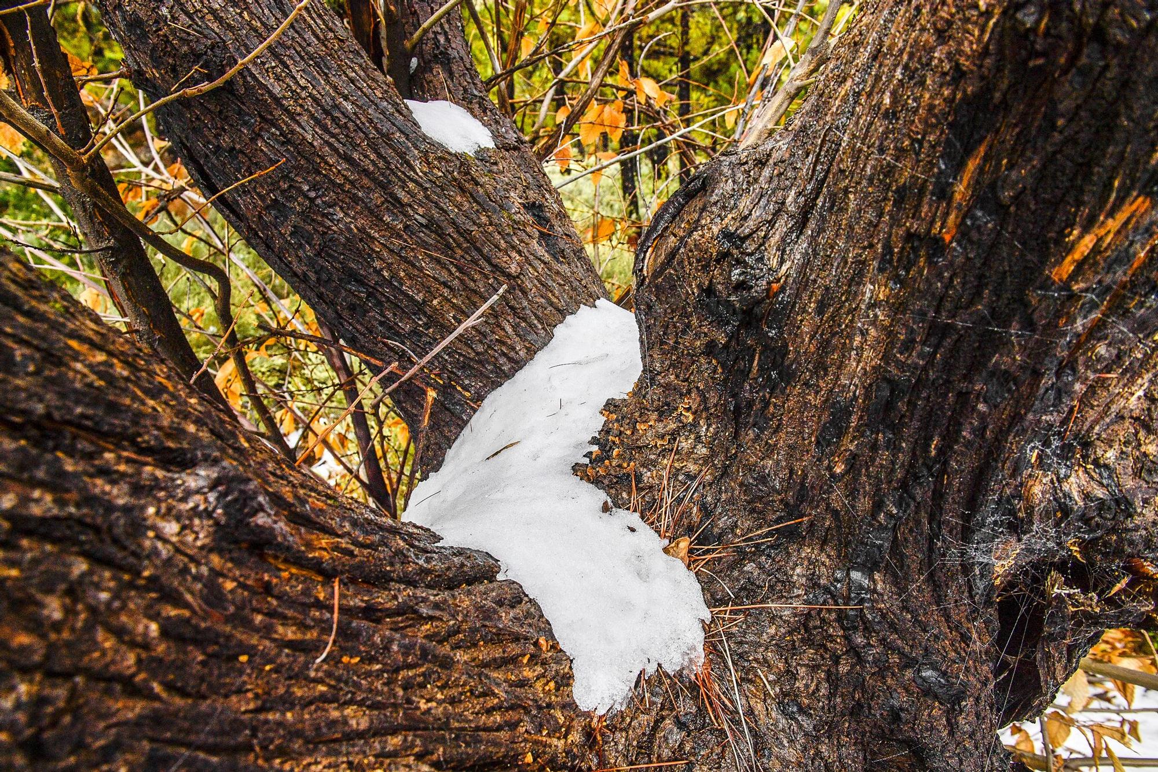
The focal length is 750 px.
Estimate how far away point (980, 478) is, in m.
0.40
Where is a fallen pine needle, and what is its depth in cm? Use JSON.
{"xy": [779, 606], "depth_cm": 46.3}
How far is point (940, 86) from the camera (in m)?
0.33
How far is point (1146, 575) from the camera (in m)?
0.46
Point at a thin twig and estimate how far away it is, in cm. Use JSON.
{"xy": [407, 372], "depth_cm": 50.4}
